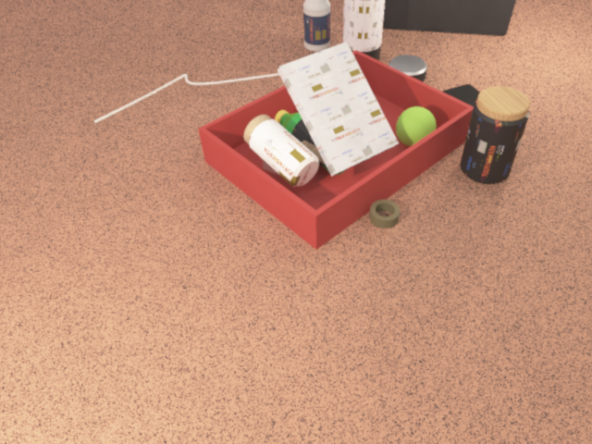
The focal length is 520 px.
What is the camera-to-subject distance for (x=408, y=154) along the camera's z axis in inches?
33.77

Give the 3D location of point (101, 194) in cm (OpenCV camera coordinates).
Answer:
(-33.6, -4.7, 92.7)

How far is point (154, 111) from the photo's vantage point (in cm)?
109.9

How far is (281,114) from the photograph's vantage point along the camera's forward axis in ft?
3.238

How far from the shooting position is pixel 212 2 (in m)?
1.460

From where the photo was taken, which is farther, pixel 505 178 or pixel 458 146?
pixel 458 146

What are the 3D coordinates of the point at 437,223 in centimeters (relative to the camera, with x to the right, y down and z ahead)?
(23.3, 0.2, 84.6)

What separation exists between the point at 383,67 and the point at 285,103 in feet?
0.706

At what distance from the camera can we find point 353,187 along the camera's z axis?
804 mm

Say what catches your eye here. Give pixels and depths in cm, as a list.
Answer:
- laptop (450, 16): 126.2 cm
- book (338, 107): 87.5 cm
- jar (281, 150): 85.3 cm

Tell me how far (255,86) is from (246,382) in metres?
0.697

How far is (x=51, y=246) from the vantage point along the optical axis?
847 mm

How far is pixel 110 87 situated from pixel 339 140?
1.925ft

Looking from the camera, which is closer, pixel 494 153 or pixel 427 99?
pixel 494 153

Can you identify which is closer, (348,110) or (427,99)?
(348,110)

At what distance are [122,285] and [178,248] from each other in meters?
0.100

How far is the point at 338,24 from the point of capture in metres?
1.347

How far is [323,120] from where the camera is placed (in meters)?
0.863
